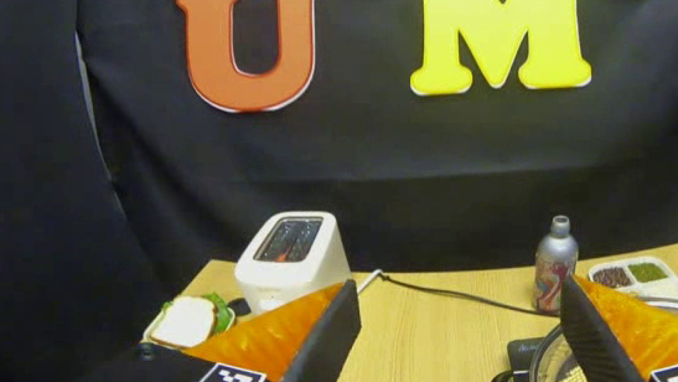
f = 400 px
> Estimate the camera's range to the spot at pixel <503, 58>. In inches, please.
about 23.0in
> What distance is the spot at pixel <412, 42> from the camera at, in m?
about 0.613m
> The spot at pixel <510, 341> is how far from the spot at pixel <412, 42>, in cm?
about 54.5cm
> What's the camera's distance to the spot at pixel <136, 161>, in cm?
about 80.1cm
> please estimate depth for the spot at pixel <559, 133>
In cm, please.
about 61.1cm
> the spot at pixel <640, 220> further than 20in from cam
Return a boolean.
true
